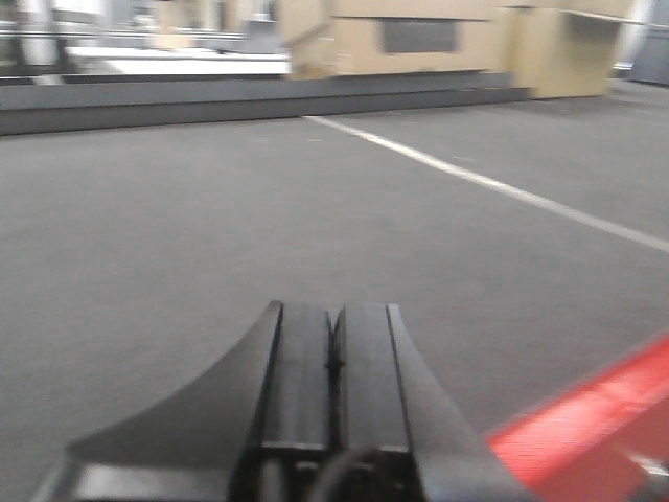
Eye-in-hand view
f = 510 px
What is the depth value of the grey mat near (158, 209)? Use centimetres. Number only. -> 61.2
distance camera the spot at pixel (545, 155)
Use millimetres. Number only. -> 925
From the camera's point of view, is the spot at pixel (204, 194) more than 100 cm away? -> No
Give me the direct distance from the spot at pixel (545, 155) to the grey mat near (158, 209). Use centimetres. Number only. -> 67.9
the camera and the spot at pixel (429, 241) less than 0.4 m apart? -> No
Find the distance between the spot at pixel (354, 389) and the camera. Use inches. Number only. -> 3.5
